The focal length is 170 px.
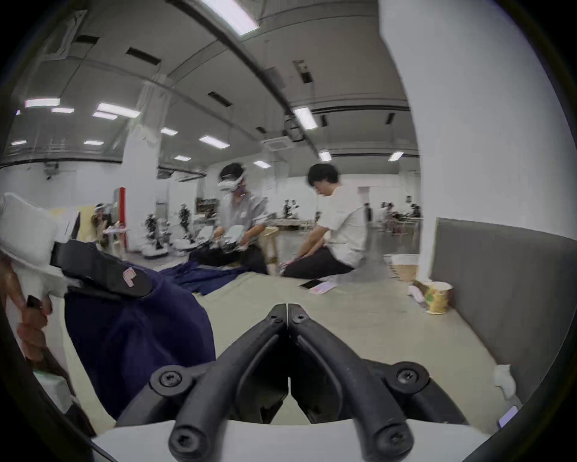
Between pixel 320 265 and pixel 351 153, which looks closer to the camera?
pixel 320 265

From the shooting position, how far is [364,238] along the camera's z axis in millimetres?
1077

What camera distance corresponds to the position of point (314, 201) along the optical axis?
8.698m

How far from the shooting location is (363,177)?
8.013 m

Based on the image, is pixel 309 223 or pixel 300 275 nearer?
pixel 300 275

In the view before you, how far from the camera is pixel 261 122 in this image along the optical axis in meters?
7.056

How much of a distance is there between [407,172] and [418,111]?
8231 mm

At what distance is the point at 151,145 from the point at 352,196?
5.005m

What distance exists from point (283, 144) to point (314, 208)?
391.8 cm

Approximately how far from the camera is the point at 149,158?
127.74 inches

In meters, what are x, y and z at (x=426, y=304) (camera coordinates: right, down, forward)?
(0.581, 0.310, 0.529)

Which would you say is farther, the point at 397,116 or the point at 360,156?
the point at 360,156

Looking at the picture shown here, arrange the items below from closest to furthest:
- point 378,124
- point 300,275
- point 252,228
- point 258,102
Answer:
point 300,275 < point 252,228 < point 258,102 < point 378,124

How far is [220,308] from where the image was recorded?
2.161 ft

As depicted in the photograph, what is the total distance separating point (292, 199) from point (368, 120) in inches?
221.65

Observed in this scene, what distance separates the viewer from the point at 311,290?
0.841 metres

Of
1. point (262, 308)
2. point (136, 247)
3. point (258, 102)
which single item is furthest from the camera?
point (258, 102)

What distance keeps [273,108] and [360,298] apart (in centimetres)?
760.8

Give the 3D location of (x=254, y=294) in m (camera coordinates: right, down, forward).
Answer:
(-0.172, 0.316, 0.809)

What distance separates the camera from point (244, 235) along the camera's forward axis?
134.4 cm

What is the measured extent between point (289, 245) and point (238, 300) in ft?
13.530

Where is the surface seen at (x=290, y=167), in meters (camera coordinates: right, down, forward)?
(0.130, -3.421, 8.928)

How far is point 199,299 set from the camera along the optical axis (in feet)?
2.345
